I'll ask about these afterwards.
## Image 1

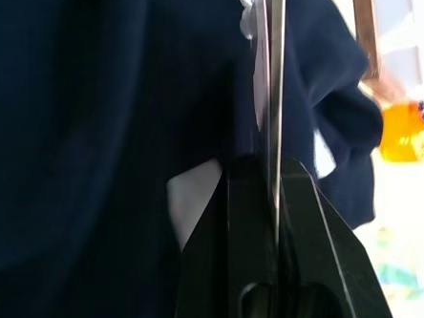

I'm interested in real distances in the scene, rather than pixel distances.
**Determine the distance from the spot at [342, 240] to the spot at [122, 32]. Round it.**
6 centimeters

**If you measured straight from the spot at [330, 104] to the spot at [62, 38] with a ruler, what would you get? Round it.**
17 centimeters

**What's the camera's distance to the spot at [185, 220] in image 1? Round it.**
11 centimeters

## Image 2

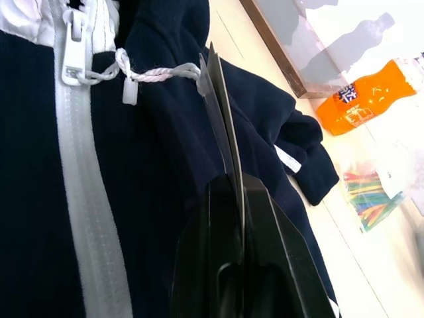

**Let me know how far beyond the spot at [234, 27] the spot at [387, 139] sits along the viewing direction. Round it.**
20 centimeters

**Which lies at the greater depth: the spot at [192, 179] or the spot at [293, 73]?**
The spot at [293, 73]

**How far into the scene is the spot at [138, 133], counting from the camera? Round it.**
12 centimeters

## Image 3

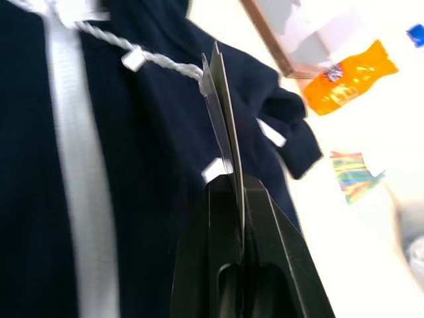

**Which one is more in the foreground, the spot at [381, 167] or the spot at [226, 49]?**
The spot at [226, 49]

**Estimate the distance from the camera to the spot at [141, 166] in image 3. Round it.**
13 centimeters

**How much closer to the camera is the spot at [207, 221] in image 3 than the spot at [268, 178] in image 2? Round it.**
12 centimeters

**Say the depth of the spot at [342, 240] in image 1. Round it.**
6 centimeters

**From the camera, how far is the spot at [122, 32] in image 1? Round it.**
9 centimeters

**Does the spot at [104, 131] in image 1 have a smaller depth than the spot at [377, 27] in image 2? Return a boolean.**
True

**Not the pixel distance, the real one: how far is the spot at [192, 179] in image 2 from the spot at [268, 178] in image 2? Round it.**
9 centimeters

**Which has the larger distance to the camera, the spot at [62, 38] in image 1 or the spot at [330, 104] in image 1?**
The spot at [330, 104] in image 1

